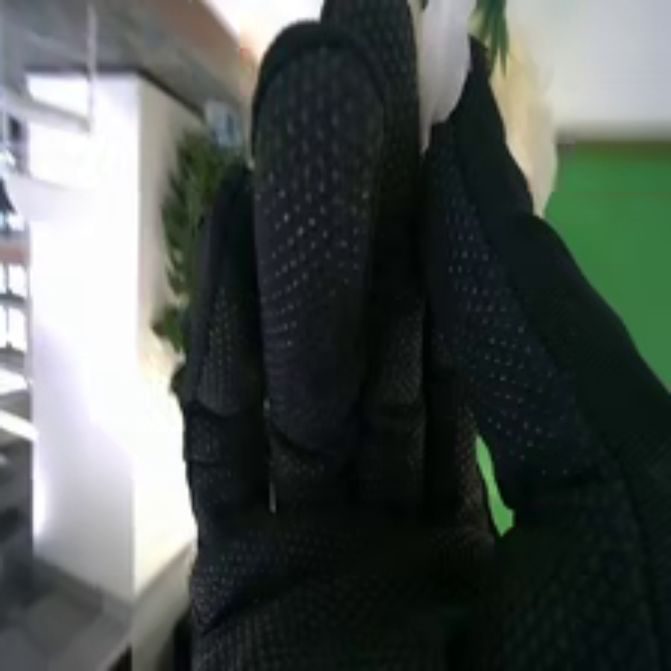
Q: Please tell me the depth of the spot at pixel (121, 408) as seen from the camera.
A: Around 2.61 metres.
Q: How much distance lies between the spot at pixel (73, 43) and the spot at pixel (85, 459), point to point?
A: Around 1.73 metres.
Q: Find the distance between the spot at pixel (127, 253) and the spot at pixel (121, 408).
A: Around 0.68 metres.
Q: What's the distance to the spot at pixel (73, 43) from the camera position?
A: Around 2.21 metres.
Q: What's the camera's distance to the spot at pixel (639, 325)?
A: Around 0.95 metres.
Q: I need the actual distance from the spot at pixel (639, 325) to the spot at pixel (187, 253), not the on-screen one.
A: Around 2.87 metres.
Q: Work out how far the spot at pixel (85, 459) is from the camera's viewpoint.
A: Around 2.67 metres.
